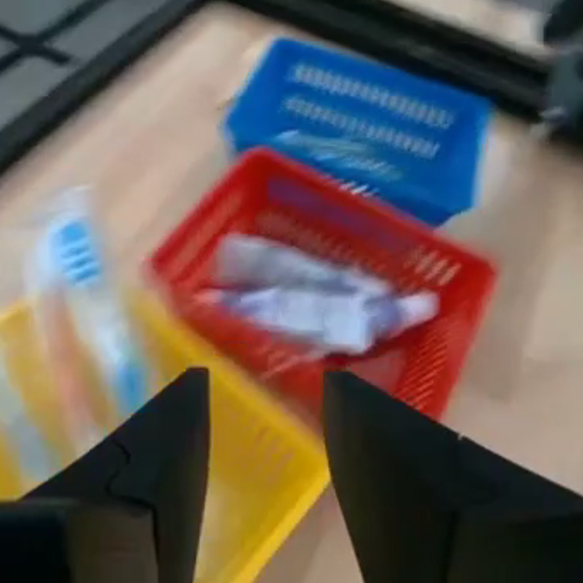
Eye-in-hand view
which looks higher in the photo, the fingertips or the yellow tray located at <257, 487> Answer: The fingertips
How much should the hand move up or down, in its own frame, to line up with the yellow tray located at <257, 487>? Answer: 4.3 inches down
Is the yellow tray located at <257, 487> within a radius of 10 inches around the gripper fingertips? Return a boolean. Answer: True
